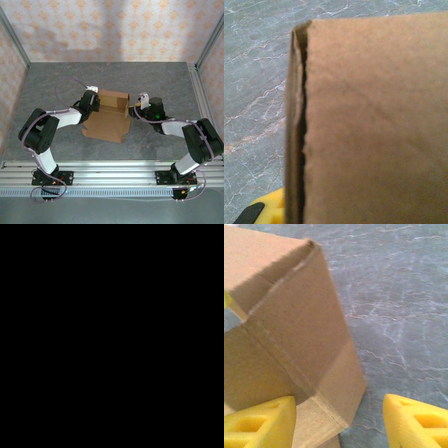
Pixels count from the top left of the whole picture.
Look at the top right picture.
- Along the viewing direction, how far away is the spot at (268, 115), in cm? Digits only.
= 17.8
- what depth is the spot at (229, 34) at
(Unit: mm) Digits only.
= 231
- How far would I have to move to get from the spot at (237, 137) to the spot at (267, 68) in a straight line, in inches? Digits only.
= 3.3
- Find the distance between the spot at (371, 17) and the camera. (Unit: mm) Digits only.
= 240
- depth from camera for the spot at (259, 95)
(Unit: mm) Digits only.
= 189
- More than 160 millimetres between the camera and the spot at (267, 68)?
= yes
